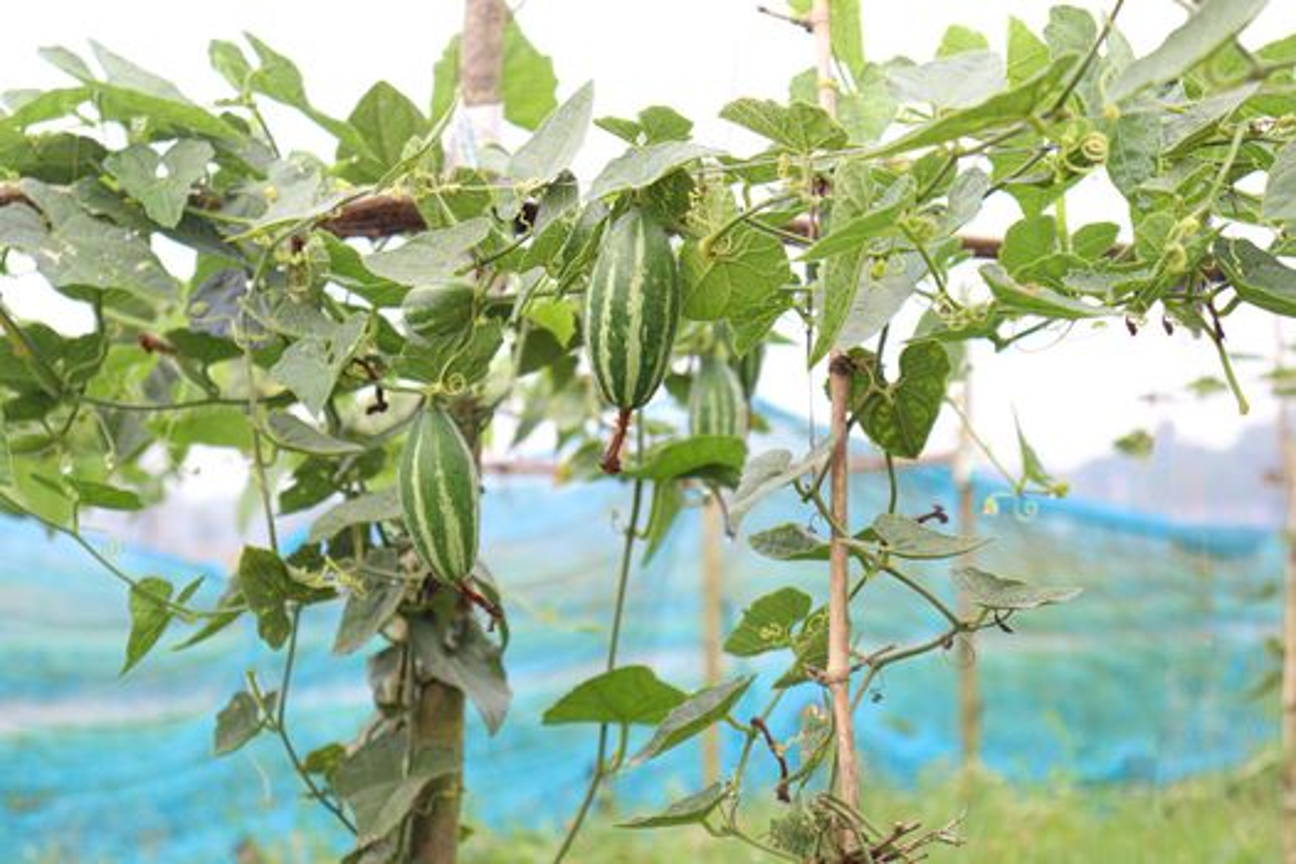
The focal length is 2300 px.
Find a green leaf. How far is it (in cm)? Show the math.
Position in the image: (986, 112)
Endpoints: (872, 156), (1077, 60)
Span in the image = sqrt((1077 - 872)^2 + (156 - 60)^2) = 226 px
Actual span ≈ 8.2 cm
Distance = focal length * actual span / span in the image = 2300 * 8.2 / 226 = 83.5 cm
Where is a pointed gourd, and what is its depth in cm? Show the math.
Position in the image: (633, 309)
Endpoints: (623, 411), (640, 211)
Span in the image = sqrt((640 - 623)^2 + (411 - 211)^2) = 201 px
Actual span ≈ 8.8 cm
Distance = focal length * actual span / span in the image = 2300 * 8.8 / 201 = 100.7 cm
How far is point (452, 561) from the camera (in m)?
1.139
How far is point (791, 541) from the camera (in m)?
1.123
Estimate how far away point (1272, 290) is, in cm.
103.5
